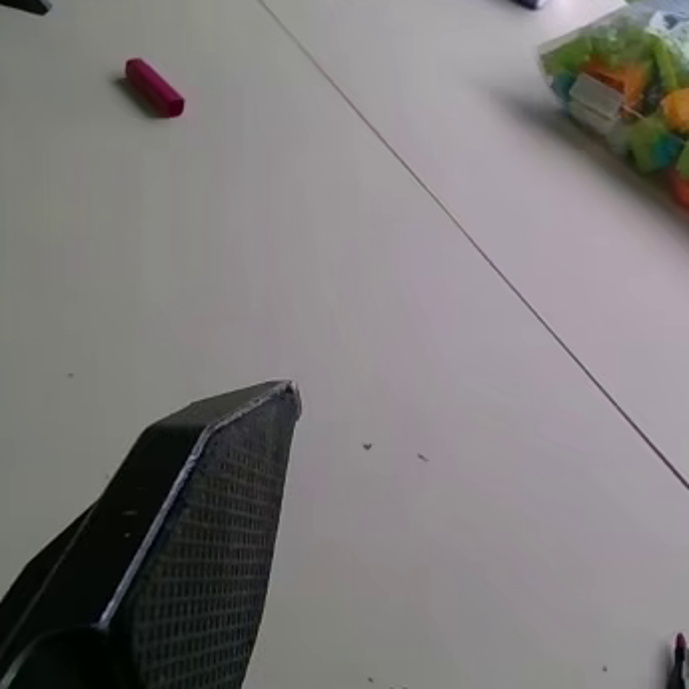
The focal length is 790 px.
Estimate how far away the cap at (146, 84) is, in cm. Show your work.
Physical size: about 3.1 cm
Edge pixels: (126, 64), (178, 116)
Size in pixels = sqrt((178 - 126)^2 + (116 - 64)^2) = 74 px
Distance = focal length * physical size / size in pixels = 790 * 3.1 / 74 = 33.1 cm
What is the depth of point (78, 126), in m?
0.292
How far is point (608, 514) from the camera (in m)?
0.275
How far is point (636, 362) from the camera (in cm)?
34.1
